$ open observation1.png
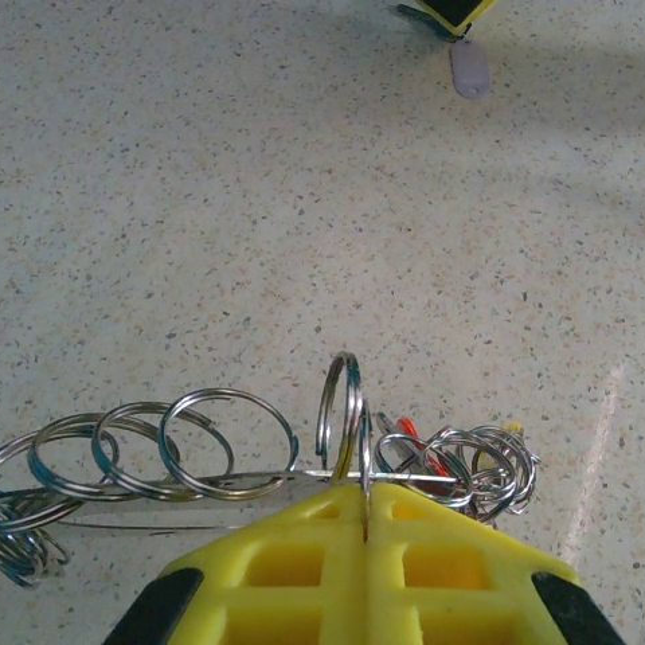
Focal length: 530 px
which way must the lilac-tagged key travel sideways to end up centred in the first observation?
Left.
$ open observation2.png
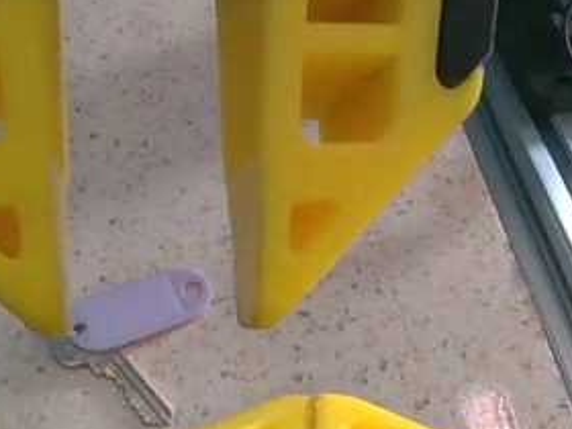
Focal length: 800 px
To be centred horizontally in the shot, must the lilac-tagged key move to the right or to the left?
Right.
